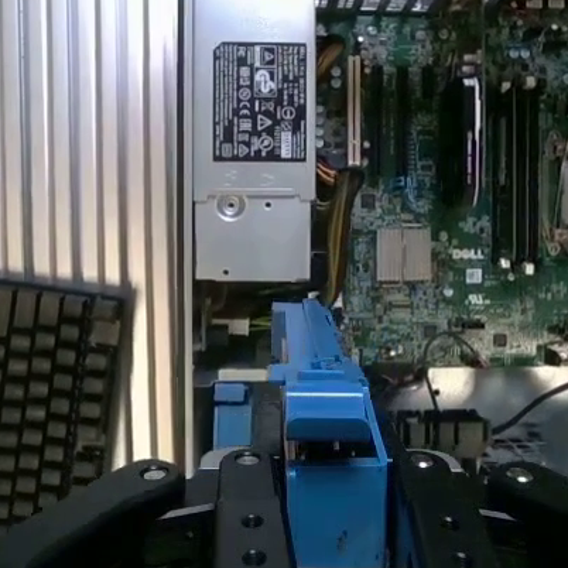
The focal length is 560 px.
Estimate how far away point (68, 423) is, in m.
0.438
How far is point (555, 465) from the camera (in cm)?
40.8
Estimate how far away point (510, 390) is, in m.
0.472
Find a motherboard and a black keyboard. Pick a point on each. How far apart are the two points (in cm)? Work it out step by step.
Motherboard: at (520, 136), depth ~ 44.6 cm
Black keyboard: at (40, 355), depth ~ 43.6 cm
Difference across the image ~ 42.0 cm
Depth difference = 44.6 - 43.6 = 1.0 cm
Total distance = sqrt(difference across the image**2 + depth difference**2) = sqrt(42.0**2 + 1.0**2) = 42.0 cm
